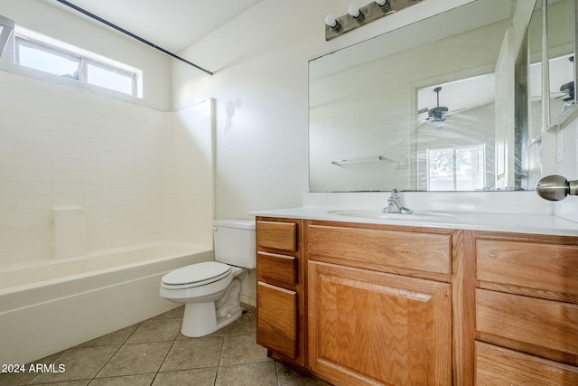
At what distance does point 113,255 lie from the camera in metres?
2.39

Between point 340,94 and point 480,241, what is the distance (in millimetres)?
1258

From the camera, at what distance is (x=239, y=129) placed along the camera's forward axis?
222 centimetres

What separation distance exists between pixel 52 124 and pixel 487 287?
3.10 m

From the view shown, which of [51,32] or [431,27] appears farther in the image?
[51,32]

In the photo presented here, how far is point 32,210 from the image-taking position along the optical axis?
80.0 inches

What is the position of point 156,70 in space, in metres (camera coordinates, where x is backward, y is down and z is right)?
(-2.85, -1.39, -1.50)

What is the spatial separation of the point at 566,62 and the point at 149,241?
3.32 metres

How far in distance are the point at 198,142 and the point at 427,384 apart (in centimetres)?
250

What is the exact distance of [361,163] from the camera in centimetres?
162

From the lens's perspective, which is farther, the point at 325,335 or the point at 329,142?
the point at 329,142

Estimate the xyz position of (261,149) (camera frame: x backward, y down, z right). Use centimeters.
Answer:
(-206, -36, -23)

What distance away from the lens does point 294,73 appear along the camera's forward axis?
6.14 feet

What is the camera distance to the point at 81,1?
6.79ft

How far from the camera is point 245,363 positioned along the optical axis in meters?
1.44

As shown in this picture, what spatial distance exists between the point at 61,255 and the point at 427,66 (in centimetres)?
306

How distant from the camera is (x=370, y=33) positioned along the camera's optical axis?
1.57m

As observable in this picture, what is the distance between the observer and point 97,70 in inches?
98.3

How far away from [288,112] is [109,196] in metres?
1.96

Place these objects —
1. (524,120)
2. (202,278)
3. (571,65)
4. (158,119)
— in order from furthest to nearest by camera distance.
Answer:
(158,119), (202,278), (524,120), (571,65)

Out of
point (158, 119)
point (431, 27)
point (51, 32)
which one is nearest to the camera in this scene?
point (431, 27)

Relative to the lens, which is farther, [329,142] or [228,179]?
[228,179]

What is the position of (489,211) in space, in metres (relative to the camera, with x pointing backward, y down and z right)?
(-1.19, 0.09, 0.96)
